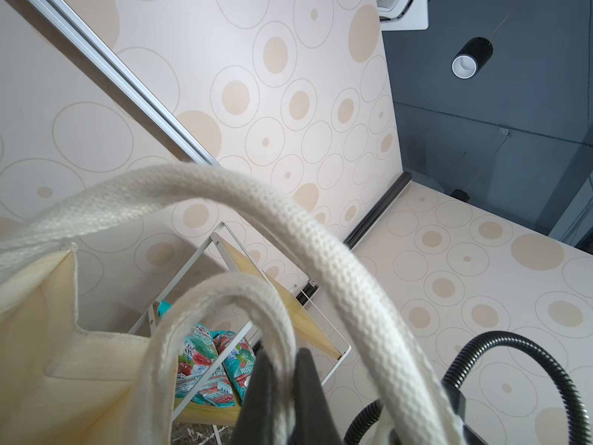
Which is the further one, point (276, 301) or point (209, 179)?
point (276, 301)

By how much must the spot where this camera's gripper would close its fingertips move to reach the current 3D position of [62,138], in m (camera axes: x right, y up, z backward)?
(-0.349, 0.170, -0.260)

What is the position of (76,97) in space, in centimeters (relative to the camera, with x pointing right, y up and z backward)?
(-32.3, 17.1, -34.4)

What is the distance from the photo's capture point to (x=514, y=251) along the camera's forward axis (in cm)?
76.4

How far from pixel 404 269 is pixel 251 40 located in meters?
0.756

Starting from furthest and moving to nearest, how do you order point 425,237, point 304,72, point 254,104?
point 425,237 → point 304,72 → point 254,104

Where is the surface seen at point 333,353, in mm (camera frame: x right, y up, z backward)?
(70, -237, -488)

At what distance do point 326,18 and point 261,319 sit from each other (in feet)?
2.035

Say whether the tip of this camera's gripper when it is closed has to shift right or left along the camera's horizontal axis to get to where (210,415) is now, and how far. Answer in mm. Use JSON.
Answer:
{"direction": "left", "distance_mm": 120}

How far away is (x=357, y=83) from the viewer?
0.660m

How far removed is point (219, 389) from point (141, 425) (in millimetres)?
365

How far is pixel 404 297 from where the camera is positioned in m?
0.817

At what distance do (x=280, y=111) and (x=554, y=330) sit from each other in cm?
82.7

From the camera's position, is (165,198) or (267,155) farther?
(267,155)

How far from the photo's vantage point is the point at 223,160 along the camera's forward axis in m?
0.525

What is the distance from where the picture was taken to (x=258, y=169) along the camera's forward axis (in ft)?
1.934

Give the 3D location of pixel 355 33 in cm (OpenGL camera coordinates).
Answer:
(13.4, 40.9, -58.7)

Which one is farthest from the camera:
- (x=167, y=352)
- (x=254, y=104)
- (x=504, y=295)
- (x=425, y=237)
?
(x=425, y=237)

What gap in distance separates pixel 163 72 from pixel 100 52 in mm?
91

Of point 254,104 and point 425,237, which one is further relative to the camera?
point 425,237

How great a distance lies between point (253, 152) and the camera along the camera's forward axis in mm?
563

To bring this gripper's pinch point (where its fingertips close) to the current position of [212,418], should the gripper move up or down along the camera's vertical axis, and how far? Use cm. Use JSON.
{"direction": "down", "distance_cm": 21.7}

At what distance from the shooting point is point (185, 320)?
84 millimetres

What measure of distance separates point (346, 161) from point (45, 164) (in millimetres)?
684

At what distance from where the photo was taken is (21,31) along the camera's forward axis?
0.942 feet

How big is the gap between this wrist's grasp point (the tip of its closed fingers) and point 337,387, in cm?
80.9

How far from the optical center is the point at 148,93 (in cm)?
36.5
